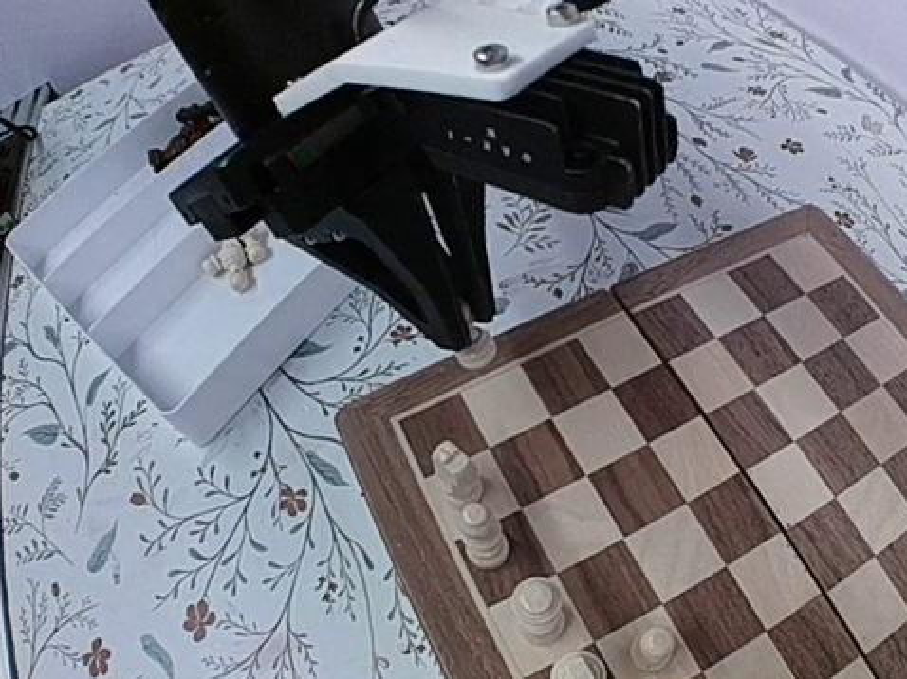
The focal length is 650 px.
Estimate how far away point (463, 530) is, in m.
0.243
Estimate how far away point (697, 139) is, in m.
0.405
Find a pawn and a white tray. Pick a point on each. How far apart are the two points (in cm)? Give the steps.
Pawn: pixel (486, 545), depth ~ 24.3 cm
White tray: pixel (111, 251), depth ~ 38.5 cm
Difference across the image ~ 30.7 cm
Depth difference = 38.5 - 24.3 = 14.2 cm
Total distance = sqrt(difference across the image**2 + depth difference**2) = sqrt(30.7**2 + 14.2**2) = 33.8 cm
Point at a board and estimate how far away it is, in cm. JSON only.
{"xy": [739, 450], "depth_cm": 26.0}
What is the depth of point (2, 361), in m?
0.359
